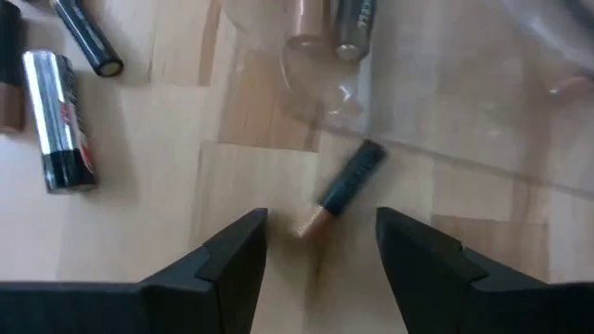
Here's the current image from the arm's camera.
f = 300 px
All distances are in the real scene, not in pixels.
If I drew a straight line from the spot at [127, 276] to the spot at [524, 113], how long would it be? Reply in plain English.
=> Roughly 15.9 centimeters.
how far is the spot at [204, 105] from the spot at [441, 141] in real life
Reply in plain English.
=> Just about 9.0 centimeters.
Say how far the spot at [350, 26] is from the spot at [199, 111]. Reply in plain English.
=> That's roughly 6.4 centimeters.
